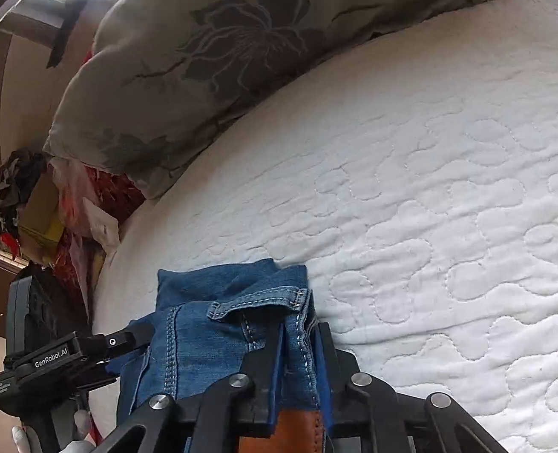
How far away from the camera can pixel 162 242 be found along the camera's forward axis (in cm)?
31.4

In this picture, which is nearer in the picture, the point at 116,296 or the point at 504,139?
the point at 504,139

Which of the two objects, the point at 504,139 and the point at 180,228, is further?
the point at 180,228

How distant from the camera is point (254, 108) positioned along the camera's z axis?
12.01 inches

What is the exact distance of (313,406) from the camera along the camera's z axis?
3.41 inches

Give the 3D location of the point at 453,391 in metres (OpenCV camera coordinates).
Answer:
(0.067, 0.061, 0.069)

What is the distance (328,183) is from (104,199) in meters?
0.67

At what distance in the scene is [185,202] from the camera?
309 mm

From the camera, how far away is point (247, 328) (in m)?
0.12

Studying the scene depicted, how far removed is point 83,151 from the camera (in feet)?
1.07

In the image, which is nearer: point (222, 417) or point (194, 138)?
point (222, 417)

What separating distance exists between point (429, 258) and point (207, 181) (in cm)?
24.4

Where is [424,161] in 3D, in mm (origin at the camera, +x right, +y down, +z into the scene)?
(73, -36, 117)

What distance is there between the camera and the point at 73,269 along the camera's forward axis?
0.80 metres

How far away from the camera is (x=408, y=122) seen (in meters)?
0.13

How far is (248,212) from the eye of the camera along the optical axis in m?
0.20

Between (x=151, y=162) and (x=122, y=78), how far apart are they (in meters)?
0.18

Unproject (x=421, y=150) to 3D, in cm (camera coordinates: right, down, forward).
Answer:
(7.3, -4.3, 12.0)

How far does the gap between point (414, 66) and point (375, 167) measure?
0.323ft

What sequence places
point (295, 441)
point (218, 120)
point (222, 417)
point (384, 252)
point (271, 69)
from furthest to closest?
point (218, 120) → point (271, 69) → point (384, 252) → point (295, 441) → point (222, 417)

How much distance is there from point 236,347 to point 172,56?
0.28 meters

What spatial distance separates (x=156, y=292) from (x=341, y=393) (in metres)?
0.26

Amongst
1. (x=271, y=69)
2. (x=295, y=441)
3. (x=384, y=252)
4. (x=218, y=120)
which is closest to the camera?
(x=295, y=441)
